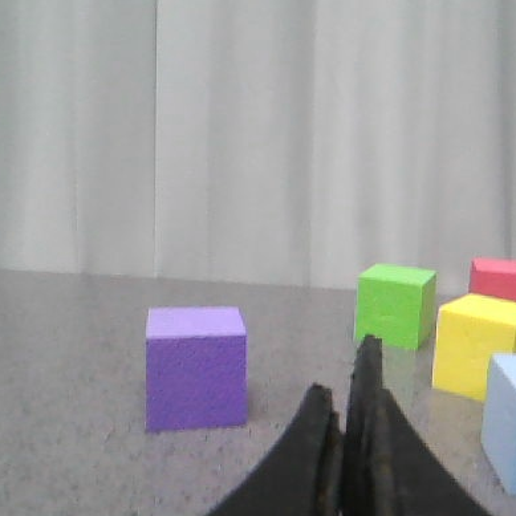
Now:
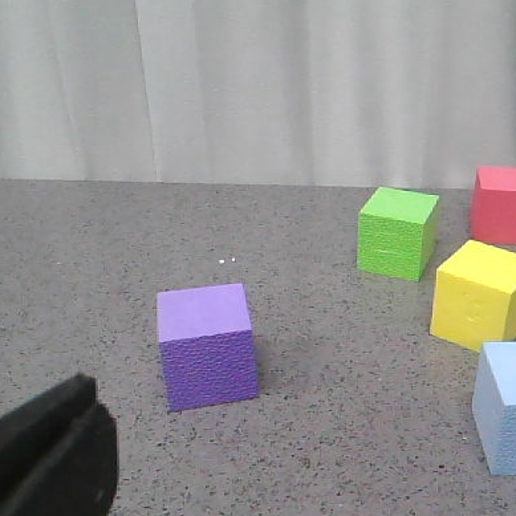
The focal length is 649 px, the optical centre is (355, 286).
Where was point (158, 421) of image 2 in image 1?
[133, 438]
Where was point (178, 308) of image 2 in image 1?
[169, 318]
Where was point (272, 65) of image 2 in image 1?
[277, 167]
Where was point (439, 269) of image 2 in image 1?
[441, 316]
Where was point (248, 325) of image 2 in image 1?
[243, 333]
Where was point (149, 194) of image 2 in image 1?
[144, 283]
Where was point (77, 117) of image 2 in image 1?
[84, 209]
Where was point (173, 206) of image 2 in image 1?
[167, 292]
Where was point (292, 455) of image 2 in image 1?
hidden
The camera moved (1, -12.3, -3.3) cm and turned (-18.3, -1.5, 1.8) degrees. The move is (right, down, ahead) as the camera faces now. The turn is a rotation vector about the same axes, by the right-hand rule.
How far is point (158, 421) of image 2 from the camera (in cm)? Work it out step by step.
Same point in image 1: (133, 438)
Lens distortion: small
Without the rotation = (133, 438) rotated by (18.3, 1.5, -1.8) degrees = (158, 234)
Disparity in y = 234 - 421 = -187 px
Pixels from centre = 234 - 286 = -52 px
Depth = (focal length * move down - pixels from centre * move ahead) / disparity = (649 * (-12.3) - (-52) * (-3.3)) / (-187) = (-7982.7 - 171.6) / (-187) = -8154.3 / (-187) = 43.6 cm
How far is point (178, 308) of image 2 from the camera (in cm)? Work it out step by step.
Same point in image 1: (169, 318)
Lens distortion: small
Without the rotation = (169, 318) rotated by (18.3, 1.5, -1.8) degrees = (179, 113)
Disparity in y = 113 - 308 = -195 px
Pixels from centre = 113 - 286 = -173 px
Depth = (focal length * move down - pixels from centre * move ahead) / disparity = (649 * (-12.3) - (-173) * (-3.3)) / (-195) = (-7982.7 - 570.9) / (-195) = -8553.6 / (-195) = 43.9 cm
